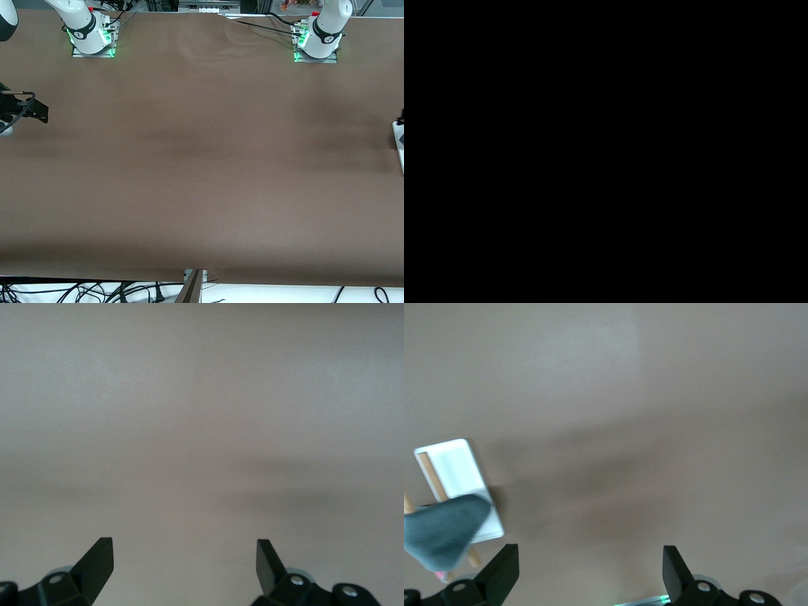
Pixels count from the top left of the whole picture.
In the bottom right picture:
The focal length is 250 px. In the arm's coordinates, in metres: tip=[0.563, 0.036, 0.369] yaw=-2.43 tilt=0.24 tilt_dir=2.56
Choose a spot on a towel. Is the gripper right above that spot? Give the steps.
Towel: at (445, 530)
Where the gripper would land: (590, 432)
Offset right in the picture ≈ -0.258 m
Offset up in the picture ≈ -0.139 m
Picture right, in the arm's axes = (cos(yaw), sin(yaw)) = (cos(-2.43), sin(-2.43)) = (-0.757, -0.653)
Picture up, in the arm's axes = (-sin(yaw), cos(yaw)) = (0.653, -0.757)
Move = offset right × picture right + offset up × picture up = -0.258 × (-0.757, -0.653) + (-0.139) × (0.653, -0.757) = (0.105, 0.274) m
Goal = tip + move = (0.563, 0.036) + (0.105, 0.274) = (0.668, 0.310) m
Distance to move = √(0.105² + 0.274²) = 0.293 m
Lined up (within 0.02 m)? 0.293 ≥ 0.02, so no
